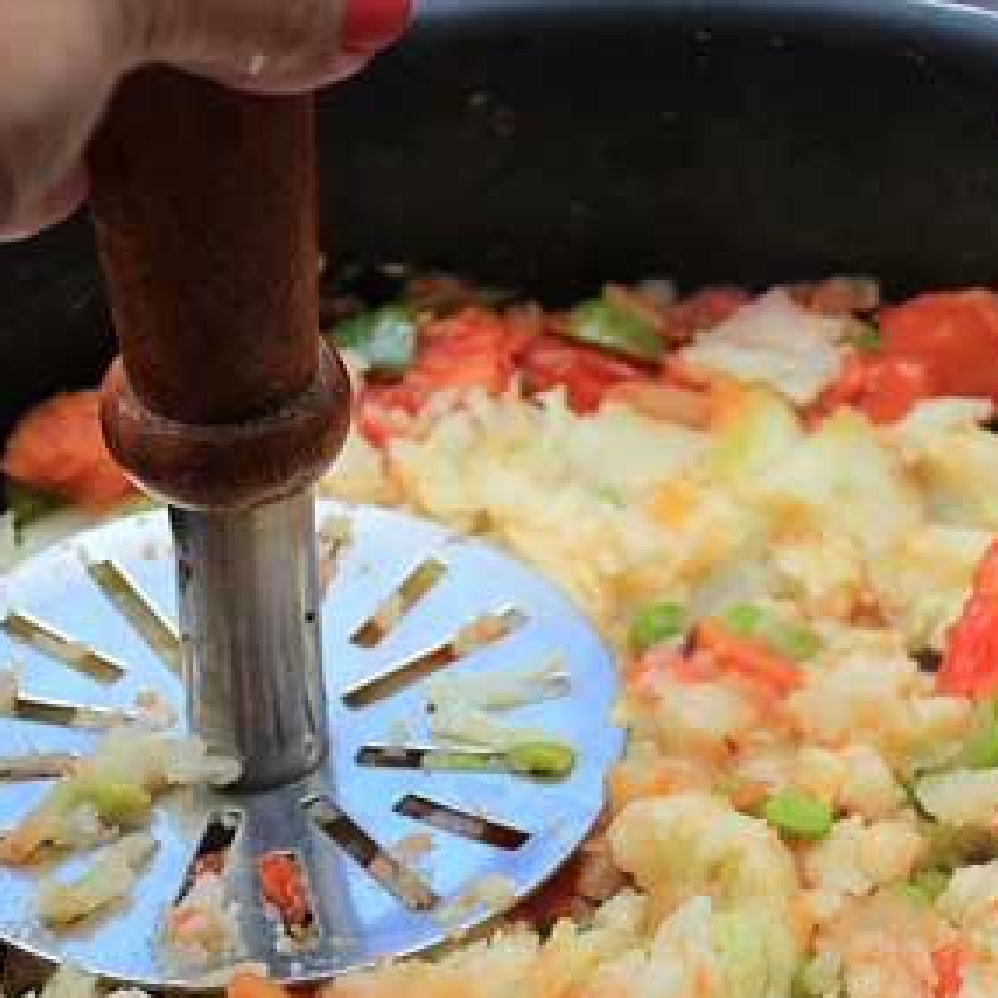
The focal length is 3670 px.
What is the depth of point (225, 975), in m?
0.42
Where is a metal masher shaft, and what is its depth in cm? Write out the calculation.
Position in the image: (253, 635)
Edge pixels: (243, 513), (267, 786)
Size in the image = √((267 - 243)² + (786 - 513)²) = 274 px
Physical size ≈ 3.1 cm
Depth = focal length · physical size / size in the image = 3670 · 3.1 / 274 = 41.5 cm
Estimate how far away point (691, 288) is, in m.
0.53
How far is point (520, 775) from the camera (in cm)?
44.7
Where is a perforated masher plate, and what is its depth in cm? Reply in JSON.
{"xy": [313, 821], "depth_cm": 43.7}
